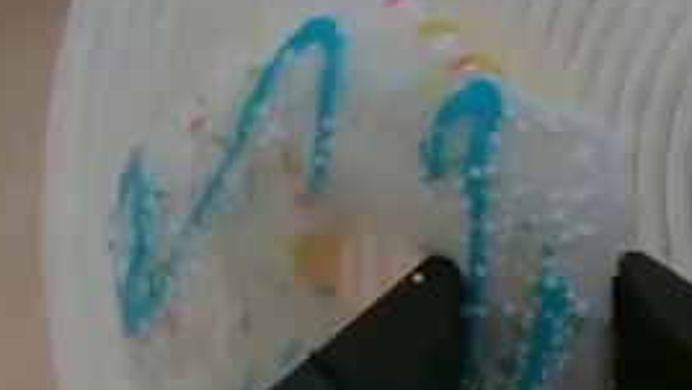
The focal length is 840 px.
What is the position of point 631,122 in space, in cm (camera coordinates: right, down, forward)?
(5.5, -1.4, 15.6)

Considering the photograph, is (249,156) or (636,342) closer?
(636,342)

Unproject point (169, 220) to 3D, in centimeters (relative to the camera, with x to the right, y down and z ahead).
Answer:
(-2.4, 0.3, 12.3)

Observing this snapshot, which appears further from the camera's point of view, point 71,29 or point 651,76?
point 71,29

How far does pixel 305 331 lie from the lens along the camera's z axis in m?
0.115

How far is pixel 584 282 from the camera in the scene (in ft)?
0.321

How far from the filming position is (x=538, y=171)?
0.099 meters

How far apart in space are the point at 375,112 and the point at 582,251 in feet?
0.101

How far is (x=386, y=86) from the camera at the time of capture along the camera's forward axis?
4.14 inches

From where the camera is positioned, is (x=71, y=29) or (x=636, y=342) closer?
(x=636, y=342)

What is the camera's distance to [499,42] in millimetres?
162

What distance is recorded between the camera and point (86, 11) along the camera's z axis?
181 mm

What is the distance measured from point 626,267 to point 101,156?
11.7 cm

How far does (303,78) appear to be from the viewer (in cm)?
11.1

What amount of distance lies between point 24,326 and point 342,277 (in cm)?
9.9

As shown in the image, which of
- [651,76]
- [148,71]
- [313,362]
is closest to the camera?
[313,362]

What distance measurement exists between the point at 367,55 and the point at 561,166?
1.12 inches

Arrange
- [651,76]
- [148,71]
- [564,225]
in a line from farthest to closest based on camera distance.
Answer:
[148,71] > [651,76] > [564,225]

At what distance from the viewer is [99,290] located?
17.4 cm

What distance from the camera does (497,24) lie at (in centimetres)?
16.2

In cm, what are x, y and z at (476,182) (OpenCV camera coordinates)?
(1.6, -0.2, 10.0)

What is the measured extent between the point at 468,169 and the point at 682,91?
0.075 metres
